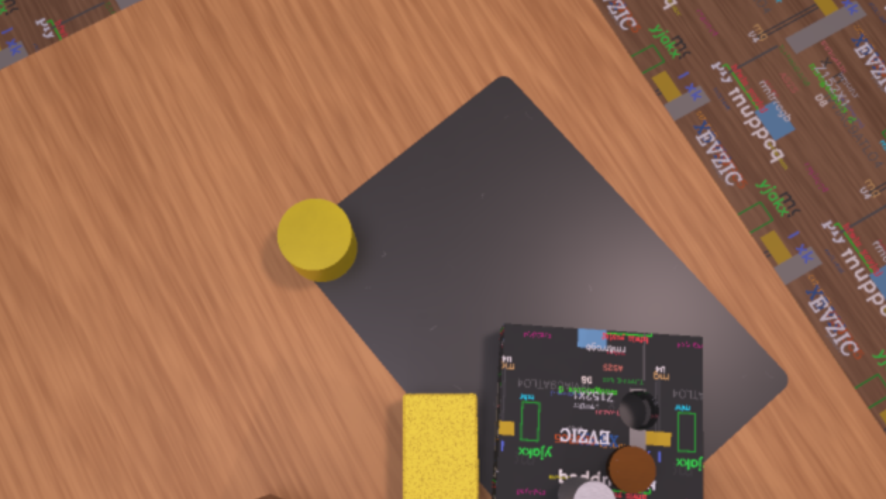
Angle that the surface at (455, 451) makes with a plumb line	90 degrees
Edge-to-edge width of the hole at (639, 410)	3.0 centimeters
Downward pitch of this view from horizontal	75 degrees
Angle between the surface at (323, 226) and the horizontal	0 degrees
